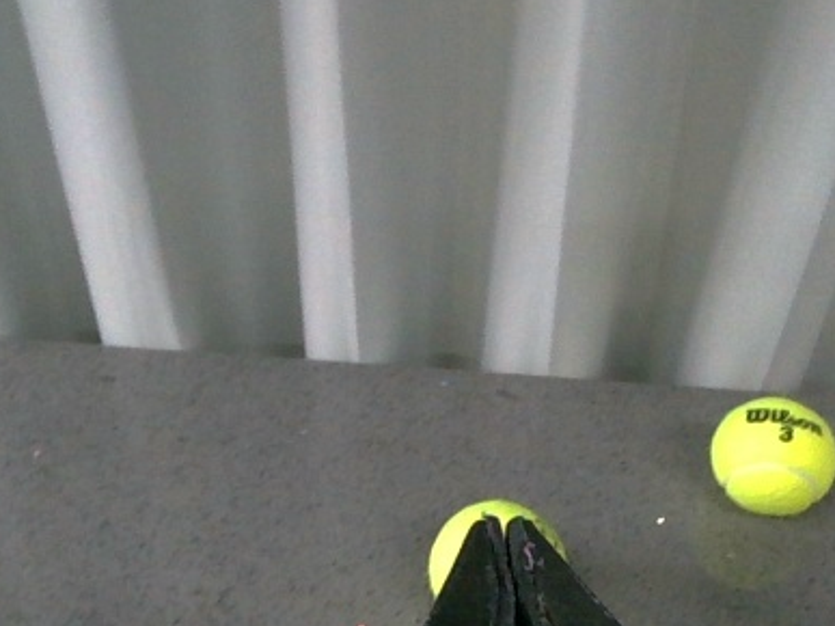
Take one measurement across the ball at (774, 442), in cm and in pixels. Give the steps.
Physical size ~ 6.7 cm
Edge pixels: (774, 398), (774, 514)
Size in pixels = 514 - 398 = 116 px
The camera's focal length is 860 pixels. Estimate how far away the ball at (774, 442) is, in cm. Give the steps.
Depth = focal length * physical size / size in pixels = 860 * 6.7 / 116 = 49.7 cm
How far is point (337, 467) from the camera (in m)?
0.536
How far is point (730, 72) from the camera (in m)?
0.501
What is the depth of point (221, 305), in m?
0.634
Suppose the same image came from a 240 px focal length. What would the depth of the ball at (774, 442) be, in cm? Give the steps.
Depth = focal length * physical size / size in pixels = 240 * 6.7 / 116 = 13.9 cm
